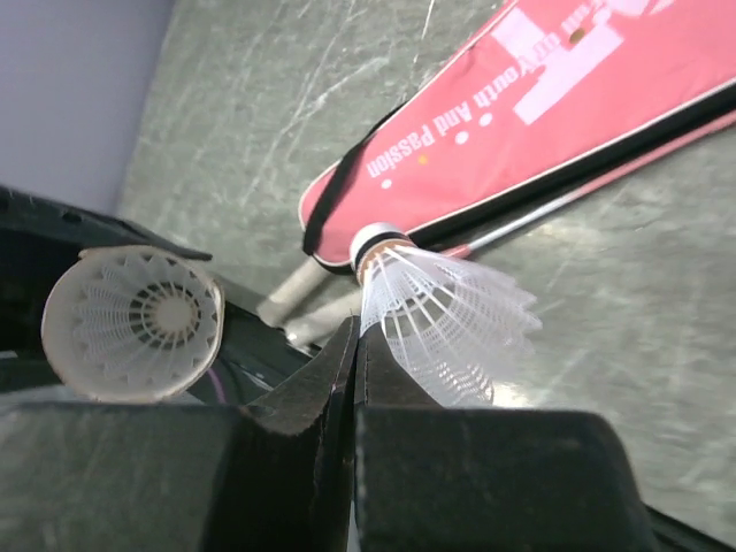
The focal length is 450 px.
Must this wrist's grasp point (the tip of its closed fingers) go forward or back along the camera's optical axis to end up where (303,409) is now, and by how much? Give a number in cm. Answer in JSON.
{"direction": "back", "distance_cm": 7.3}

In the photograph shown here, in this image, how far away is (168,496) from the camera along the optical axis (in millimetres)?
30

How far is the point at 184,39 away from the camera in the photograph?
2.289 feet

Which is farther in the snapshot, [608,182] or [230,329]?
[230,329]

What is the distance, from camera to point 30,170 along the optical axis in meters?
0.671

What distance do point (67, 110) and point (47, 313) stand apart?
67.5cm

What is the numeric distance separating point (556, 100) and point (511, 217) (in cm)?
9.3

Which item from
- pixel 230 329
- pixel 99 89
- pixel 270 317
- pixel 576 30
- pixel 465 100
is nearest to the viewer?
pixel 576 30

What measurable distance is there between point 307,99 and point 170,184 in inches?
10.65

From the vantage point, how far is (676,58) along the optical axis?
0.296 m

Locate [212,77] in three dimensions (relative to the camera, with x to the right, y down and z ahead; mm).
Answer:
(-236, -282, 643)

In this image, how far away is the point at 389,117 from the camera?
41.7cm

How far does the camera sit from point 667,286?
31.2cm

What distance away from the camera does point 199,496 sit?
3.0 centimetres

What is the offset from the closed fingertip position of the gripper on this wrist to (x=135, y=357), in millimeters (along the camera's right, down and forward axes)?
(-100, 18, 47)

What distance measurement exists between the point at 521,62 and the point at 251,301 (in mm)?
380

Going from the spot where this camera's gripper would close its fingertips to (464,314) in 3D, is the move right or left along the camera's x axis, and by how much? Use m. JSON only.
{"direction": "right", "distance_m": 0.036}

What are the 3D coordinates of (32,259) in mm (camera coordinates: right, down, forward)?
(-202, -9, 262)

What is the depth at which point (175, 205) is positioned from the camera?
0.651m

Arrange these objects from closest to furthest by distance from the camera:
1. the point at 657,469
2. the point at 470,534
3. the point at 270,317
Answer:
1. the point at 470,534
2. the point at 657,469
3. the point at 270,317

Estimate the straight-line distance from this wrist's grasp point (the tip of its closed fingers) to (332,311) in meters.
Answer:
0.293

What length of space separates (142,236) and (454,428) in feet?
1.027

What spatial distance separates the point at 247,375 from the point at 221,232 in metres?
0.190

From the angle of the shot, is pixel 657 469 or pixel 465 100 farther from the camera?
pixel 465 100

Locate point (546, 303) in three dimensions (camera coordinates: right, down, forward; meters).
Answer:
(0.134, 0.023, 0.355)

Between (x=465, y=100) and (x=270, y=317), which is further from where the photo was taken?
(x=270, y=317)

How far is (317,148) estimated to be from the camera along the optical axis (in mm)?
510
